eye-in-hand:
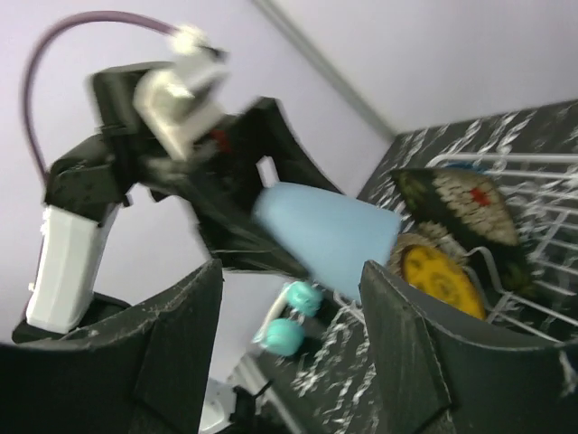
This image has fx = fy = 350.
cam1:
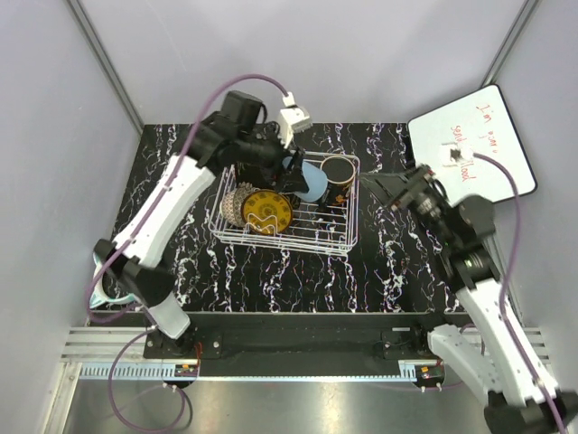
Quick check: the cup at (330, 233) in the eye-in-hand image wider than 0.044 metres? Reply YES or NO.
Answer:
YES
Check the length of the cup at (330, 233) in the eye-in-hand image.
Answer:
0.108 metres
